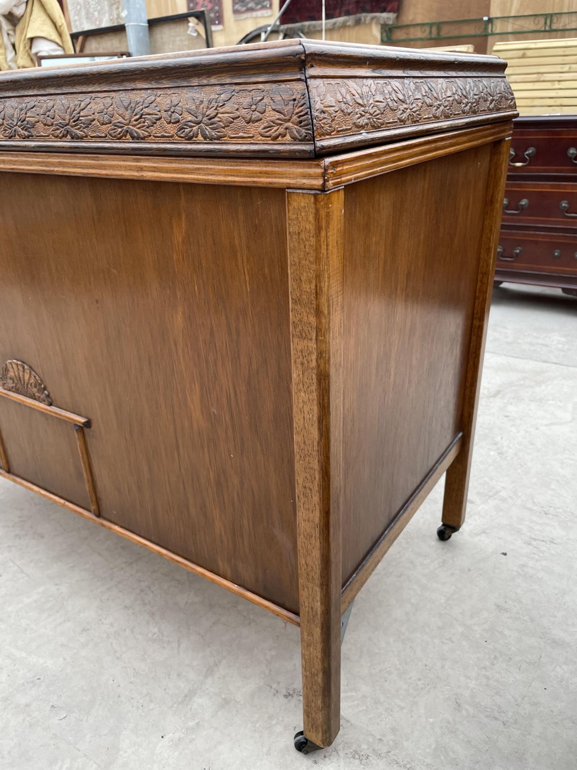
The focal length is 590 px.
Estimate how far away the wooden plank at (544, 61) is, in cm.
279.9
